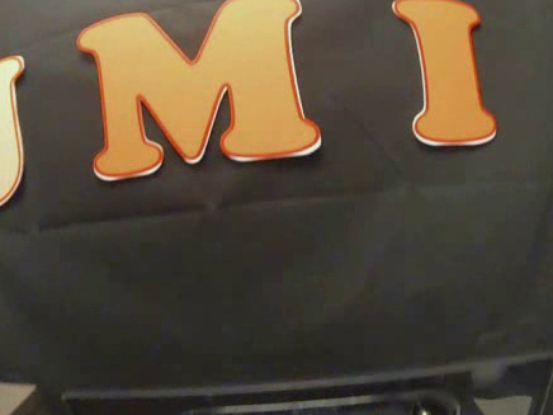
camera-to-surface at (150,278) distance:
66.7 cm
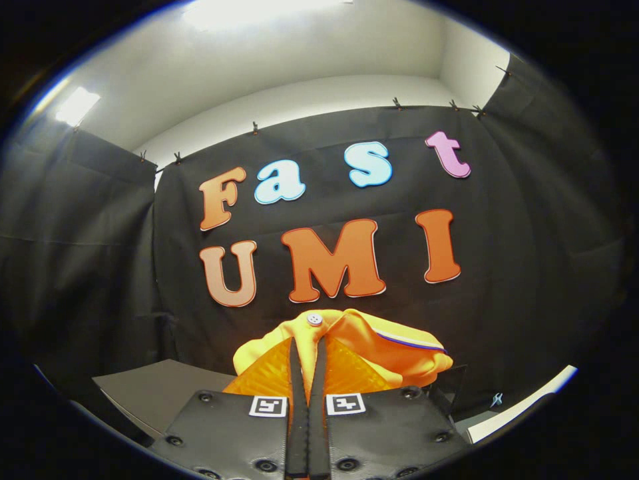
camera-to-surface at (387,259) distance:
78.2 cm
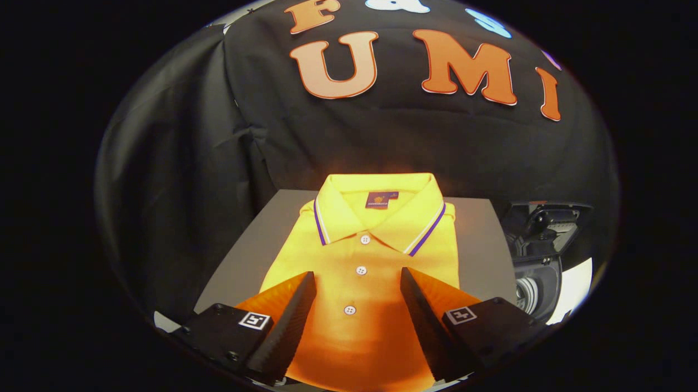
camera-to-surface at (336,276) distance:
16.2 cm
